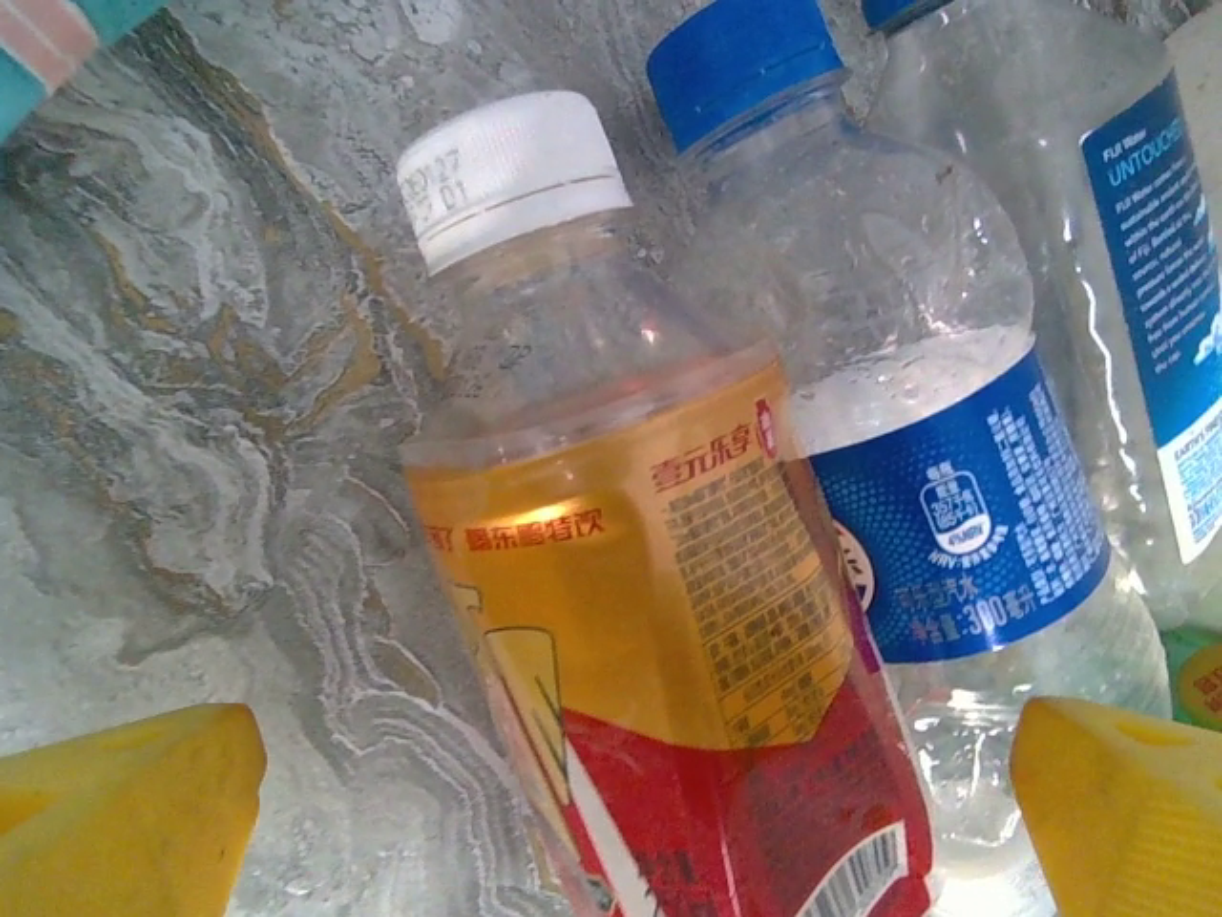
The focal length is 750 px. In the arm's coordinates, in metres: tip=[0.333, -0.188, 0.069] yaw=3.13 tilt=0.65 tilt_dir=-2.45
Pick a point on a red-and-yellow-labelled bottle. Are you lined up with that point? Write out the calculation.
Red-and-yellow-labelled bottle: at (650, 574)
Spot straight below the gripper: (630, 741)
Gap right in the picture ≈ 0.000 m
Gap up in the picture ≈ 0.022 m
Picture right, in the arm's axes = (cos(yaw), sin(yaw)) = (cos(3.13), sin(3.13)) = (-1.000, 0.012)
Picture up, in the arm's axes = (-sin(yaw), cos(yaw)) = (-0.012, -1.000)
Move = gap right × picture right + gap up × picture up = 0.000 × (-1.000, 0.012) + 0.022 × (-0.012, -1.000) = (0.000, -0.022) m
Goal = tip + move = (0.333, -0.188) + (0.000, -0.022) = (0.333, -0.210) m
Distance to move = √(0.000² + (-0.022)²) = 0.022 m
Lined up (within 0.02 m)? 0.022 ≥ 0.02, so no
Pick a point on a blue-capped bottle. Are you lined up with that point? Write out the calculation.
Blue-capped bottle: at (927, 459)
Spot straight below the gripper: (630, 741)
Gap right in the picture ≈ 0.051 m
Gap up in the picture ≈ 0.034 m
Picture right, in the arm's axes = (cos(yaw), sin(yaw)) = (cos(3.13), sin(3.13)) = (-1.000, 0.012)
Picture up, in the arm's axes = (-sin(yaw), cos(yaw)) = (-0.012, -1.000)
Move = gap right × picture right + gap up × picture up = 0.051 × (-1.000, 0.012) + 0.034 × (-0.012, -1.000) = (-0.051, -0.033) m
Goal = tip + move = (0.333, -0.188) + (-0.051, -0.033) = (0.282, -0.221) m
Distance to move = √((-0.051)² + (-0.033)²) = 0.061 m
Lined up (within 0.02 m)? 0.061 ≥ 0.02, so no
